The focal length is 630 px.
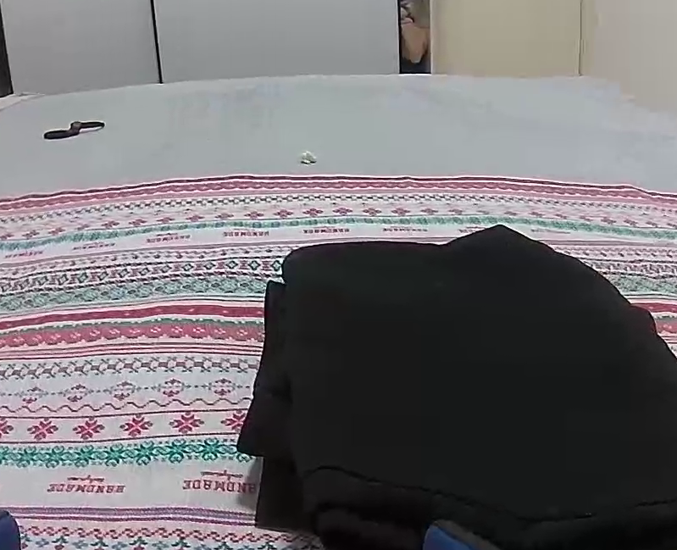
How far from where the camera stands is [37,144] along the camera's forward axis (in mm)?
959

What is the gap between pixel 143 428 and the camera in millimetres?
308

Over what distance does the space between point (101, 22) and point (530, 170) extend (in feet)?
5.967

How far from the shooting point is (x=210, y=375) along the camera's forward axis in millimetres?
352

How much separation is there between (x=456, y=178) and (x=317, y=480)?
534 mm

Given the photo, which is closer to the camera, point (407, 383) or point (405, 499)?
point (405, 499)

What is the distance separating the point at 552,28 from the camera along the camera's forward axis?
2.556 metres

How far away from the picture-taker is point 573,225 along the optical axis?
1.900 feet

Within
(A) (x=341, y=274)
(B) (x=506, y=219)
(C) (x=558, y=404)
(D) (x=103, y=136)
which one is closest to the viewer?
(C) (x=558, y=404)

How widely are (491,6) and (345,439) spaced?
2.669 metres

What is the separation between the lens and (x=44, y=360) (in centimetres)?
36.5

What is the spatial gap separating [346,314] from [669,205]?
0.513m

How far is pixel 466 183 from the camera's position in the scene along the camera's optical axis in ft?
2.250

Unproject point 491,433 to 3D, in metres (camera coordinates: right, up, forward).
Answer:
(0.068, -0.066, 0.263)

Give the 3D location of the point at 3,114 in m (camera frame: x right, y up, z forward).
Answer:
(-0.737, 0.391, 1.259)

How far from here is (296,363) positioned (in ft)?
0.993

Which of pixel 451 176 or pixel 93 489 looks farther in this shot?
pixel 451 176

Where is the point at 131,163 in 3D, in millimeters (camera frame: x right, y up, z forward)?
(-271, 156, 807)

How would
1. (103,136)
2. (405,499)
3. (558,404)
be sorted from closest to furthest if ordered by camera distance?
(405,499), (558,404), (103,136)

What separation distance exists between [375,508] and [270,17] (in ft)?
6.817

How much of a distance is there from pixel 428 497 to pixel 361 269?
20.2 centimetres

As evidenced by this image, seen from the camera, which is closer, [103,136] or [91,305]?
[91,305]

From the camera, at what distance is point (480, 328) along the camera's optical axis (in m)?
0.345
